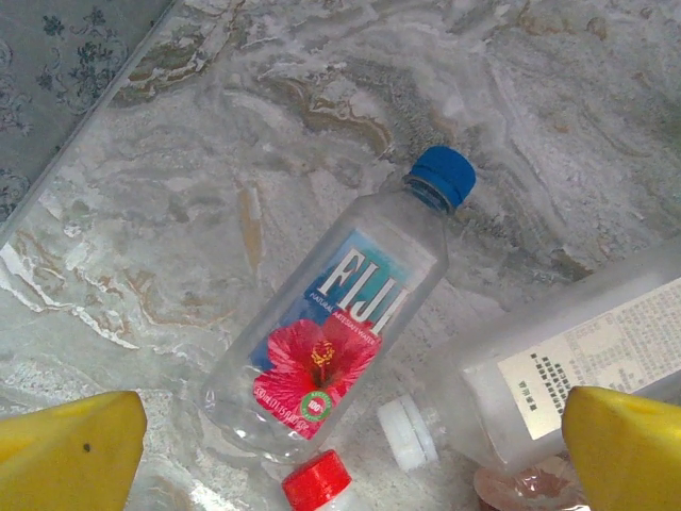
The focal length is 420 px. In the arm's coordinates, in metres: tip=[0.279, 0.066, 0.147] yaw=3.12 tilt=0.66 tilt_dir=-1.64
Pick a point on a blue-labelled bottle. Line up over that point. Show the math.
Blue-labelled bottle: pixel (278, 393)
Where the gripper would land: (345, 383)
Offset right in the image ≈ -0.027 m
Offset up in the image ≈ -0.004 m
Image right, in the arm's axes = (cos(yaw), sin(yaw)) = (cos(3.12), sin(3.12)) = (-1.000, 0.022)
Image up, in the arm's axes = (-sin(yaw), cos(yaw)) = (-0.022, -1.000)
Move = offset right × image right + offset up × image up = -0.027 × (-1.000, 0.022) + (-0.004) × (-0.022, -1.000) = (0.027, 0.003) m
New position = tip + move = (0.279, 0.066) + (0.027, 0.003) = (0.306, 0.069) m
Distance to move = √(0.027² + 0.003²) = 0.027 m
Lined up before the move (within 0.02 m)? 0.027 ≥ 0.02, so no
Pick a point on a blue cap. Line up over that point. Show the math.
Blue cap: pixel (441, 167)
Where the gripper would land: (345, 383)
Offset right in the image ≈ 0.046 m
Offset up in the image ≈ 0.098 m
Image right, in the arm's axes = (cos(yaw), sin(yaw)) = (cos(3.12), sin(3.12)) = (-1.000, 0.022)
Image up, in the arm's axes = (-sin(yaw), cos(yaw)) = (-0.022, -1.000)
Move = offset right × image right + offset up × image up = 0.046 × (-1.000, 0.022) + 0.098 × (-0.022, -1.000) = (-0.048, -0.097) m
New position = tip + move = (0.279, 0.066) + (-0.048, -0.097) = (0.231, -0.031) m
Distance to move = √((-0.048)² + (-0.097)²) = 0.108 m
Lined up before the move (within 0.02 m)? 0.108 ≥ 0.02, so no
